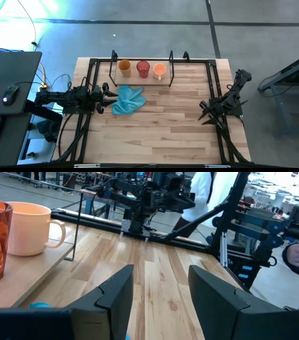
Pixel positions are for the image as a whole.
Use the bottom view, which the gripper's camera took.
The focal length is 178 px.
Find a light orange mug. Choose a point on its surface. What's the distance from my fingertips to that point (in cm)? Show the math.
Where the fingertips would meet: pixel (164, 273), depth ≈ 11.0 cm
Light orange mug: pixel (26, 228), depth ≈ 31.6 cm
Forward = object depth - fingertip depth = 31.6 - 11.0 = 20.6 cm
Right of the fingertips ≈ -22.8 cm
Down from the fingertips ≈ -4.6 cm
Total distance = √(forward² + right² + down²) = √(20.6² + (-22.8)² + (-4.6)²) = 31.1 cm
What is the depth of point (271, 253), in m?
0.825
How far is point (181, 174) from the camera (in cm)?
62.8
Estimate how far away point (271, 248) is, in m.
0.810
